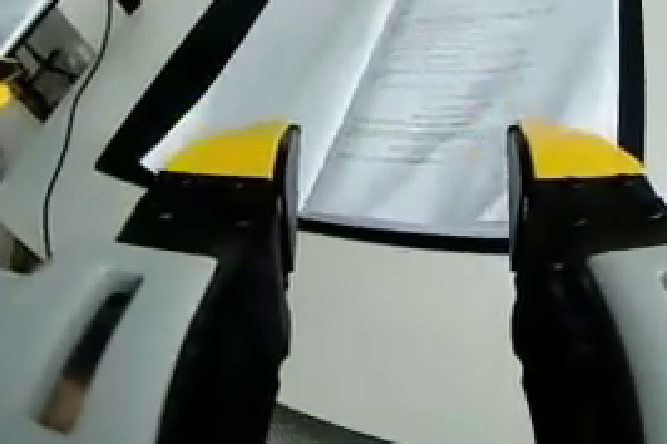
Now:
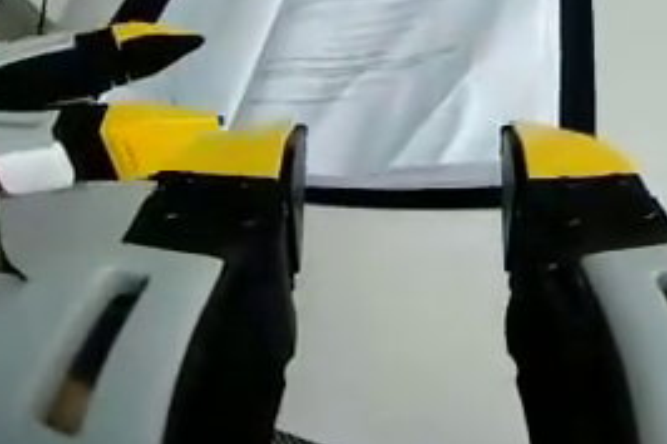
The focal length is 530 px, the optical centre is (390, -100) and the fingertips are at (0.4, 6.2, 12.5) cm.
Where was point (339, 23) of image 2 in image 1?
[426, 94]
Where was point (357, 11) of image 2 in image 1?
[442, 85]
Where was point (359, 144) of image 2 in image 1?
[450, 200]
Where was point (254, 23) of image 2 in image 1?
[339, 83]
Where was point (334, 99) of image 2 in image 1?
[424, 160]
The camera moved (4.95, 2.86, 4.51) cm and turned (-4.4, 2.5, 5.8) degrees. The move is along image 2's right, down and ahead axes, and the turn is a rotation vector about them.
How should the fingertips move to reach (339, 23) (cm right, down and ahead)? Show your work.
Same point in image 1: (426, 94)
Lens distortion: small
Corrected for the turn = (426, 94) rotated by (4.4, -2.5, -5.8) degrees = (419, 45)
Parallax in x = 419 - 339 = 80 px
Pixels from centre = 419 - 390 = 29 px
Depth = (focal length × move right - pixels from centre × move ahead) / parallax = (530 × 4.95 - 29 × 4.51) / 80 = (2623.5 - 130.79) / 80 = 2492.71 / 80 = 31.2 cm
Right of the camera ≈ -3.1 cm
Down from the camera ≈ 7.4 cm
From the fingertips = (right, down, depth) - fingertips = (-3.1, 7.4, 31.2) - (0.4, 6.2, 12.5) = (-3.5, 1.2, 18.7) cm
Between the fingers? no
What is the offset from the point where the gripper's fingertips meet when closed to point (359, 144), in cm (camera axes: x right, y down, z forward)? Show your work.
Same point in image 1: (450, 200)
Lens distortion: too large to triangulate
Depth by eye ≈ 22.3 cm
Right of the camera ≈ -1.4 cm
Down from the camera ≈ 11.1 cm
From the fingertips = (right, down, depth) - fingertips = (-1.4, 11.1, 22.3) - (0.4, 6.2, 12.5) = (-1.8, 4.9, 9.8) cm
Between the fingers? no
